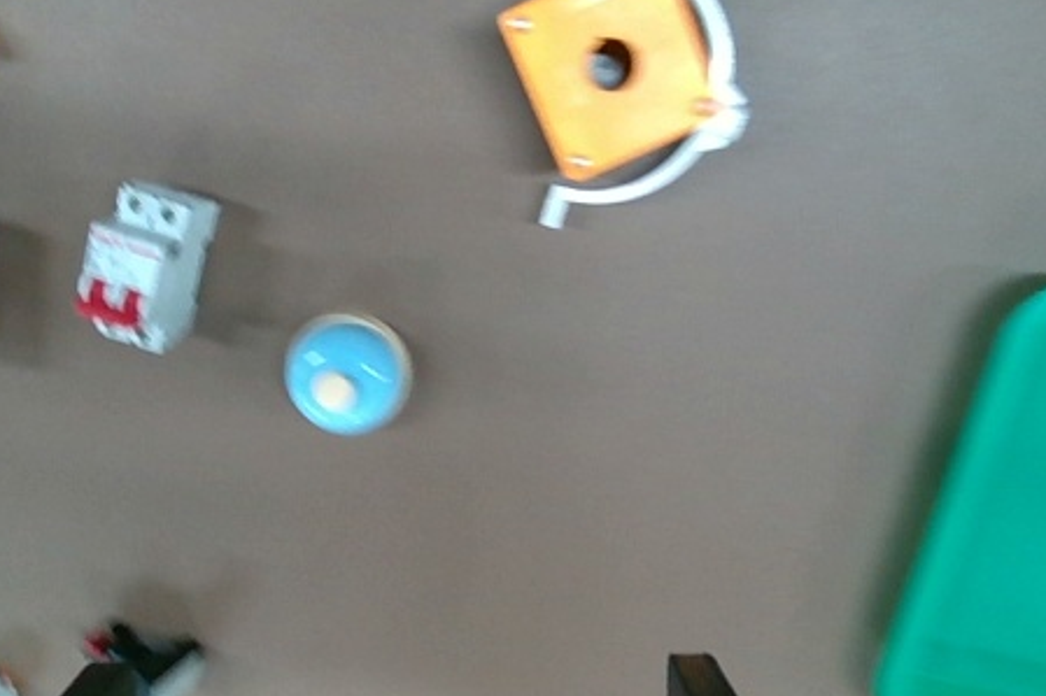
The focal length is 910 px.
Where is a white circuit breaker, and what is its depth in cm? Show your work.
Pixel: (147, 254)
Edges: (125, 341), (163, 187)
Span in the image = sqrt((163 - 125)**2 + (341 - 187)**2) = 159 px
Real span ~ 7.9 cm
Distance from the camera = focal length * real span / span in the image = 910 * 7.9 / 159 = 45.2 cm
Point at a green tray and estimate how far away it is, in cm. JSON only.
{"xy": [1044, 645], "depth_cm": 49.4}
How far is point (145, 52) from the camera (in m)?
0.46
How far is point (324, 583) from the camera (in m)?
0.53
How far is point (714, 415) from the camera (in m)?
0.48
